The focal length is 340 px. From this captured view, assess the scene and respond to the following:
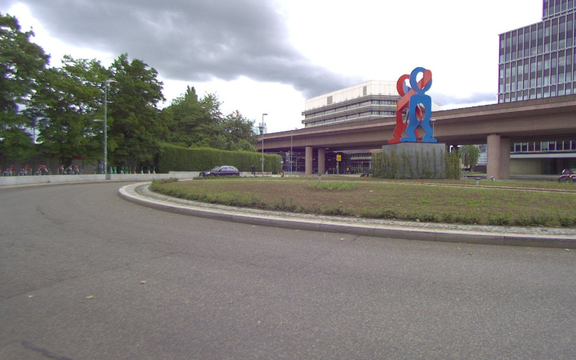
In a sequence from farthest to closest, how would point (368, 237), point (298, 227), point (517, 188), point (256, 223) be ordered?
point (517, 188)
point (256, 223)
point (298, 227)
point (368, 237)

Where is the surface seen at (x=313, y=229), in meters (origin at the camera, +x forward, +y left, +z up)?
(7.75, -0.57, -1.07)

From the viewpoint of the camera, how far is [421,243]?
6.63 meters

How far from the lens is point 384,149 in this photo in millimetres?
24754

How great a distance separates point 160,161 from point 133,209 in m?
38.7

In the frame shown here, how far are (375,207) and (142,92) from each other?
4102cm

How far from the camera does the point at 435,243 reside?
6.60 metres

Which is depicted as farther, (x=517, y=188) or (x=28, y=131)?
(x=28, y=131)

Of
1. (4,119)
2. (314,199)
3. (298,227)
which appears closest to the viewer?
(298,227)

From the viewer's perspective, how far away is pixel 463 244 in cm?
649

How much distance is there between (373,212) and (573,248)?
400 cm

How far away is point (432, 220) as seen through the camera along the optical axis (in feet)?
27.2

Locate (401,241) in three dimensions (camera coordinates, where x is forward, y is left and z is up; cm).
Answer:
(674, -225, -117)

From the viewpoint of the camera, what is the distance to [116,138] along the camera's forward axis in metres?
42.5

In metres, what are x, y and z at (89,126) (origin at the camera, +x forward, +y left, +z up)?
(37.81, 21.56, 5.60)

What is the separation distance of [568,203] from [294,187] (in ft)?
29.7

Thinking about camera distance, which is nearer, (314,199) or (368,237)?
(368,237)

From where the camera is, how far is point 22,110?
35999mm

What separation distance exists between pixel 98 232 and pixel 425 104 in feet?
70.9

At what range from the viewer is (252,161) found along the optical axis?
64.8m

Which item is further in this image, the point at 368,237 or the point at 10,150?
the point at 10,150

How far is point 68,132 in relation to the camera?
37.1 metres

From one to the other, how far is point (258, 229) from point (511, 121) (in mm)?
61825
